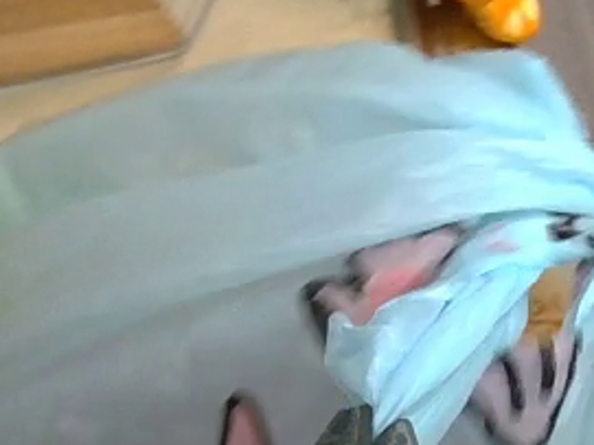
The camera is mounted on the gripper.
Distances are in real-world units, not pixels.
range the point at (x=347, y=18) to the point at (x=64, y=393): 38.6 cm.
range the point at (x=51, y=49) to the point at (x=128, y=336): 24.9 cm.
range the point at (x=130, y=31) to the point at (x=5, y=286): 25.3 cm.
